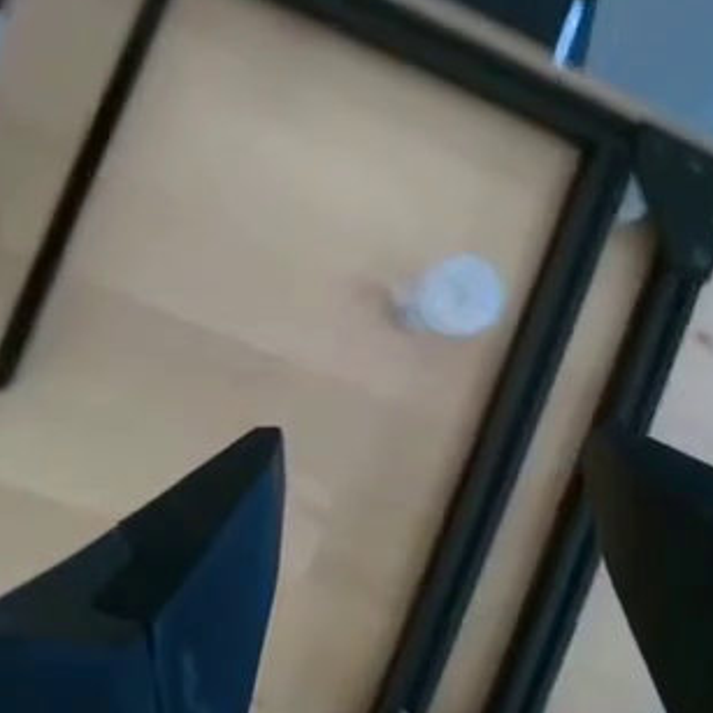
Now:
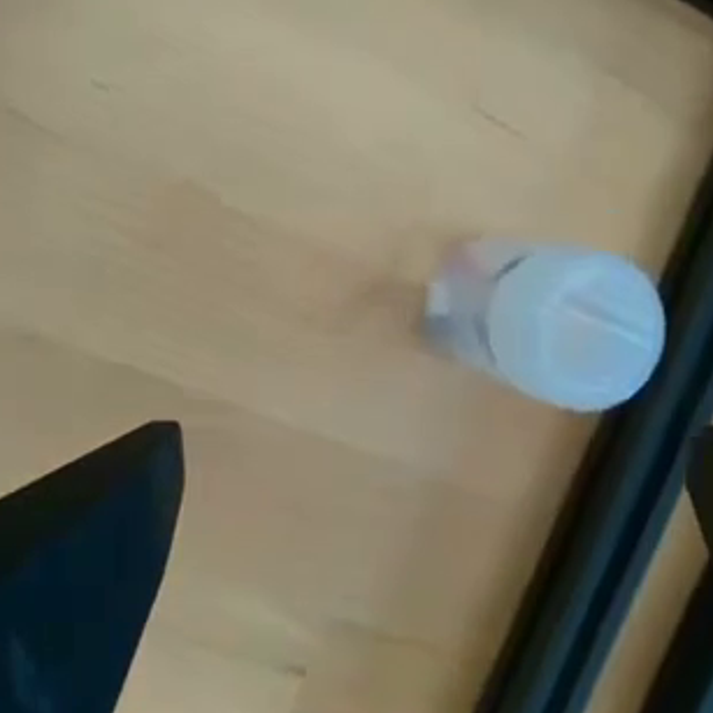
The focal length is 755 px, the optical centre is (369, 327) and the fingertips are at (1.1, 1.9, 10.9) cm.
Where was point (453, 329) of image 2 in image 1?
[406, 311]
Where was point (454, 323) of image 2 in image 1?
[406, 308]
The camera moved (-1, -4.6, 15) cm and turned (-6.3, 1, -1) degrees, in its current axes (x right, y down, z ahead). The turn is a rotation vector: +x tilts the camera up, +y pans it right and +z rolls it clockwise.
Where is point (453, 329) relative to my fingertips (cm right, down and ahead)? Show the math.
Match in image 1: (406, 311)
Lens distortion: small
Without the rotation = (406, 311) rotated by (6.3, -1, 1) degrees = (394, 228)
Disparity in y = 228 - 329 = -101 px
Pixels from centre = 228 - 327 = -99 px
Depth = (focal length * move down - pixels from centre * move ahead) / disparity = (755 * (-4.6) - (-99) * 15) / (-101) = (-3473 - (-1485)) / (-101) = -1988 / (-101) = 19.7 cm
Right of the camera = (x - centre x) * depth / focal length = (453 - 369) * 19.7 / 755 = 2.2 cm
Down from the camera = (y - centre y) * depth / focal length = (329 - 327) * 19.7 / 755 = 0.1 cm
Offset = (right, down, depth) - fingertips = (2.2, 0.1, 19.7) - (1.1, 1.9, 10.9) = (1.1, -1.8, 8.8) cm
Would the fingertips close on that exact spot? no
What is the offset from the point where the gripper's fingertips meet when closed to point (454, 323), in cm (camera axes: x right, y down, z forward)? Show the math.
Match in image 1: (406, 308)
Lens distortion: small
Without the rotation = (406, 308) rotated by (6.3, -1, 1) degrees = (394, 225)
Disparity in y = 225 - 323 = -98 px
Pixels from centre = 225 - 327 = -102 px
Depth = (focal length * move down - pixels from centre * move ahead) / disparity = (755 * (-4.6) - (-102) * 15) / (-98) = (-3473 - (-1530)) / (-98) = -1943 / (-98) = 19.8 cm
Right of the camera = (x - centre x) * depth / focal length = (454 - 369) * 19.8 / 755 = 2.2 cm
Down from the camera = (y - centre y) * depth / focal length = (323 - 327) * 19.8 / 755 = -0.1 cm
Offset = (right, down, depth) - fingertips = (2.2, -0.1, 19.8) - (1.1, 1.9, 10.9) = (1.1, -2.0, 8.9) cm
Would the fingertips close on that exact spot? no
